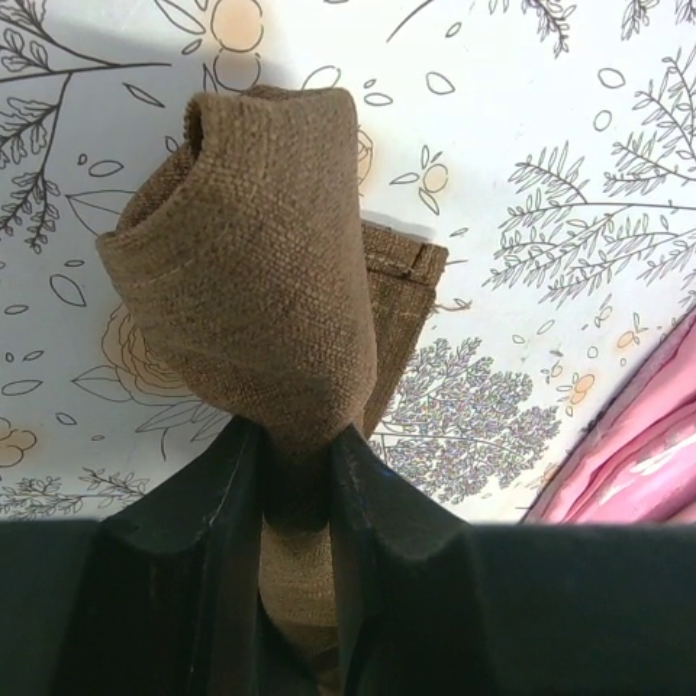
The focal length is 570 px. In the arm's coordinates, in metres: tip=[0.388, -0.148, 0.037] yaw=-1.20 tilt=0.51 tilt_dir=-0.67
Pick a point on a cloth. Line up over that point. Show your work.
Cloth: pixel (677, 434)
Where the gripper would land: (266, 379)
Offset right in the picture ≈ 0.188 m
Offset up in the picture ≈ -0.079 m
Picture right, in the arm's axes = (cos(yaw), sin(yaw)) = (cos(-1.20), sin(-1.20)) = (0.362, -0.932)
Picture up, in the arm's axes = (-sin(yaw), cos(yaw)) = (0.932, 0.362)
Move = offset right × picture right + offset up × picture up = 0.188 × (0.362, -0.932) + (-0.079) × (0.932, 0.362) = (-0.006, -0.204) m
New position = tip + move = (0.388, -0.148) + (-0.006, -0.204) = (0.382, -0.352) m
Length of the move = √((-0.006)² + (-0.204)²) = 0.204 m
Lined up already (within 0.02 m)? 0.204 ≥ 0.02, so no
